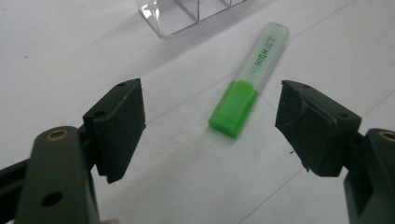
Query: Is the highlighter @ column 247, row 81 more than 12 inches from where the picture was taken? (yes/no)
Result: no
Query: The spot at pixel column 219, row 133 — depth? Give it in inches. Round it.
Result: 6
Query: Please tell me the depth of the spot at pixel column 55, row 92 as seen from the camera. Give it in inches. Round it.
Result: 7
Query: the spot at pixel column 186, row 68 further from lens than the spot at pixel column 243, row 112
(yes/no)
Result: yes
Query: Distance from camera to the spot at pixel column 223, row 104: does it exceed 9 inches? (yes/no)
Result: no
Query: What's the range from the camera to the spot at pixel column 12, row 94? Give it in inches. Round it.
Result: 7
Query: Estimate the camera's range to the spot at pixel column 334, row 192. Give it in inches. Round it.
Result: 5
